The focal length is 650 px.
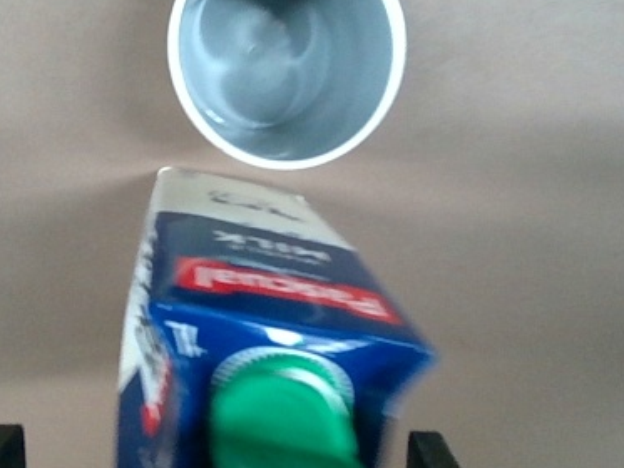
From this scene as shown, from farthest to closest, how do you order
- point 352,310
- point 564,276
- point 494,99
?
1. point 564,276
2. point 494,99
3. point 352,310

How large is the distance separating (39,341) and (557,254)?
0.929 feet

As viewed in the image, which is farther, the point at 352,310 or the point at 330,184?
the point at 330,184

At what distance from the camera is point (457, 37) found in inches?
12.86

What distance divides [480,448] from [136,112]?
276 millimetres

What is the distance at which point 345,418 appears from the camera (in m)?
0.151

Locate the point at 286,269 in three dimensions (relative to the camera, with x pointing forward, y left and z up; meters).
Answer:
(0.185, 0.007, -0.010)

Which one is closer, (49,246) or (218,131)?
(218,131)

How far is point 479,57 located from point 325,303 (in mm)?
212

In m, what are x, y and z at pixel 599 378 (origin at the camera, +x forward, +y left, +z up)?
(0.397, -0.169, -0.085)

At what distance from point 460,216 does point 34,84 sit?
0.226 meters

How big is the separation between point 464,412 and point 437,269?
0.296 feet

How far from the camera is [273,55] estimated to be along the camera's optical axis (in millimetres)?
310

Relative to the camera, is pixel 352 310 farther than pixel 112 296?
No

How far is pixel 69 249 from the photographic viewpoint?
12.46 inches

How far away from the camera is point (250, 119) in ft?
1.028

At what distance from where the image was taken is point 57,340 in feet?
1.074

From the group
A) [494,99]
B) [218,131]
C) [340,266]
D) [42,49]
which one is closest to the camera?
[340,266]

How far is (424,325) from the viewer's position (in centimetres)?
36.5

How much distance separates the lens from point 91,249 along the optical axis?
0.318m

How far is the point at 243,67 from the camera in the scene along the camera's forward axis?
0.308m

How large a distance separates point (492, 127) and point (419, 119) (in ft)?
0.132

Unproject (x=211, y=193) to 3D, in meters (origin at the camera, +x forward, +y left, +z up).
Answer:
(0.269, 0.042, 0.017)
